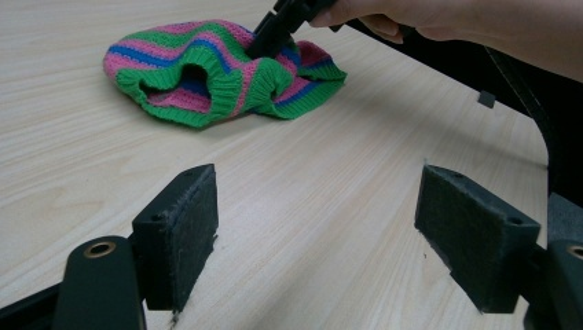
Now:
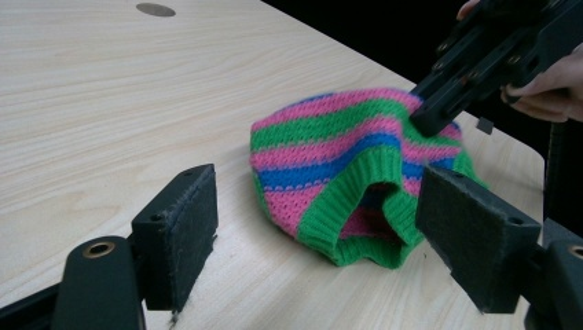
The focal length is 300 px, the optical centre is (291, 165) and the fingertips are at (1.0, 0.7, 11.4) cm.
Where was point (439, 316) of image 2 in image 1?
[441, 301]
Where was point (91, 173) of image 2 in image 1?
[71, 168]
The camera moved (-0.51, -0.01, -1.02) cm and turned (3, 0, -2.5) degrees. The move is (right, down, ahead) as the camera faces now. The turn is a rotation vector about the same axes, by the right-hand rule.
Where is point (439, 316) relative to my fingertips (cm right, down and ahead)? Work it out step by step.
Same point in image 1: (441, 301)
Lens distortion: small, but the point shifts too little to triangulate reliably
Estimated depth ≈ 17.9 cm
Right of the camera ≈ 8.9 cm
Down from the camera ≈ 9.2 cm
From the fingertips = (right, down, depth) - fingertips = (8.9, 9.2, 17.9) - (1.0, 0.7, 11.4) = (7.9, 8.5, 6.5) cm
Between the fingers? no
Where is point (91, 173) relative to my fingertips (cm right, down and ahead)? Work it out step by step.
Same point in image 1: (71, 168)
Lens distortion: small
Corrected for the turn = (71, 168) rotated by (-3, 0, 2.5) degrees = (71, 174)
Parallax in x = 71 - 91 = -20 px
Pixels from centre = 71 - 291 = -220 px
Depth = (focal length × move right - pixels from centre × move ahead) / parallax = (300 × (-0.51) - (-220) × (-1.02)) / (-20) = (-153 - 224.4) / (-20) = -377.4 / (-20) = 18.9 cm
Right of the camera ≈ -12.8 cm
Down from the camera ≈ 0.6 cm
From the fingertips = (right, down, depth) - fingertips = (-12.8, 0.6, 18.9) - (1.0, 0.7, 11.4) = (-13.8, -0.1, 7.5) cm
Between the fingers? no
